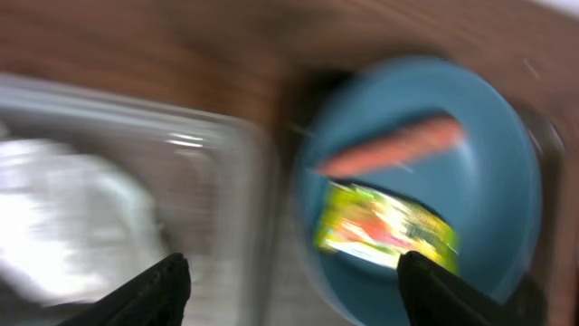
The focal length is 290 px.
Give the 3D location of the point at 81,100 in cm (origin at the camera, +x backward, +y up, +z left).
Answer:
(-19.7, 4.2, 14.2)

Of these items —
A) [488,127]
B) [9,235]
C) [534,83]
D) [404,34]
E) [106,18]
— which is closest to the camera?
[9,235]

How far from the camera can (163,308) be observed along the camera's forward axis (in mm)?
82

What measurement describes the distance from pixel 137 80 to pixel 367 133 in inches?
7.01

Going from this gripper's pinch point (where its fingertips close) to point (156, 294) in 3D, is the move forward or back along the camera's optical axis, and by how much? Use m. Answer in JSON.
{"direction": "back", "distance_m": 0.018}

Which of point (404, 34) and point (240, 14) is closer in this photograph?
point (240, 14)

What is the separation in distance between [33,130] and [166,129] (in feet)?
0.269

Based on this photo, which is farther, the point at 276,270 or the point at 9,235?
the point at 276,270

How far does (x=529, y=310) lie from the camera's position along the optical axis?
0.301m

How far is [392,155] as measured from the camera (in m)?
0.236

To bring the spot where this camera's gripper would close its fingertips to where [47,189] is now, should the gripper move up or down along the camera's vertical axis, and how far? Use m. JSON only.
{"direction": "up", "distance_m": 0.019}

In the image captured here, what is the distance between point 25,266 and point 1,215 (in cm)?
3.1

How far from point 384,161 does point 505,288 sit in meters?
0.140

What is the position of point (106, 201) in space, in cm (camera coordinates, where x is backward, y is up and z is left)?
(-17.6, -2.3, 11.2)

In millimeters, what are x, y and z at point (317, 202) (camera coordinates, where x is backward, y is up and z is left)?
(-229, -30, -20)

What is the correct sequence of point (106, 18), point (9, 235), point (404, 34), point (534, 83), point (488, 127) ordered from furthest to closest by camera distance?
1. point (534, 83)
2. point (404, 34)
3. point (488, 127)
4. point (106, 18)
5. point (9, 235)

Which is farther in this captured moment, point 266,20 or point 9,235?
point 266,20

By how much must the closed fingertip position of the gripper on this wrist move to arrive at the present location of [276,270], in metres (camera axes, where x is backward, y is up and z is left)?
(-0.137, -0.051, 0.011)

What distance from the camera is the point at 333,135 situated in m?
0.210

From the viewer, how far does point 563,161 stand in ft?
1.026

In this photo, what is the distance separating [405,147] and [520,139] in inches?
3.58

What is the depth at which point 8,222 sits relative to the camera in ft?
0.507

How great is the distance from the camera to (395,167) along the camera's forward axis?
0.835 ft

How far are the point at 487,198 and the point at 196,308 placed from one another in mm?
259

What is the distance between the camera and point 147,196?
0.681ft

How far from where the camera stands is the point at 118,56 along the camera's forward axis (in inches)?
7.97

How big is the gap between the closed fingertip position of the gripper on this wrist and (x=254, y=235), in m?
0.139
